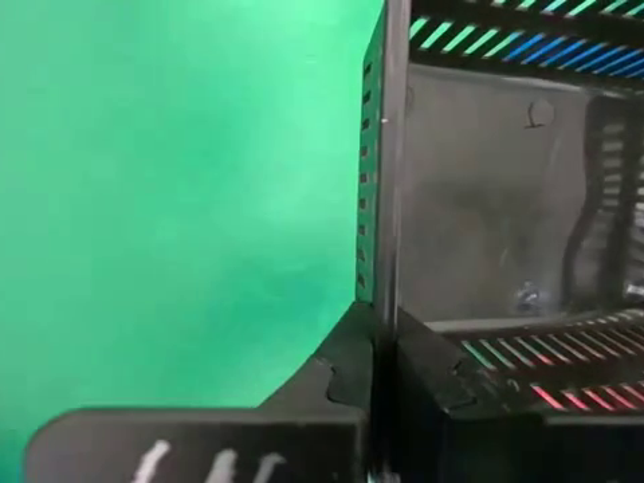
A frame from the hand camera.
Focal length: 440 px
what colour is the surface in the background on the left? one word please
green
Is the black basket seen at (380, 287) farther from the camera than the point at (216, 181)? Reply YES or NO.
NO.
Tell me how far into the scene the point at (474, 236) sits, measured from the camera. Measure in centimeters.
18.8 centimeters.
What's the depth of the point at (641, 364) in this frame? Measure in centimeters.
17.8 centimeters.
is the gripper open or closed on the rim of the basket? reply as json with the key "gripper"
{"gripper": "closed"}
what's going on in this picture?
a black gripper is holding the edge of a dark plastic basket with slotted sides, over a green surface.
